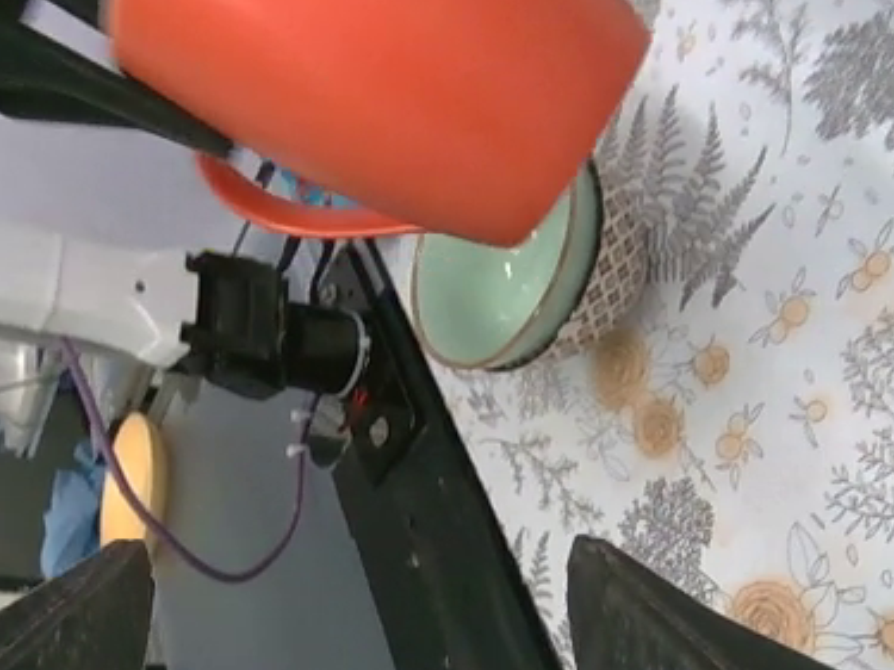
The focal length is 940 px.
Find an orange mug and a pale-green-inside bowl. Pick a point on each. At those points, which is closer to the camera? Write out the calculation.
Orange mug: pixel (375, 17), depth ≈ 18.6 cm
Pale-green-inside bowl: pixel (487, 306), depth ≈ 47.0 cm
Comparison: 18.6 < 47.0
Closer to the camera: orange mug
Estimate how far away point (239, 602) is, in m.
0.836
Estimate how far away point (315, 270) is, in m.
0.780
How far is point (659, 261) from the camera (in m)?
0.446
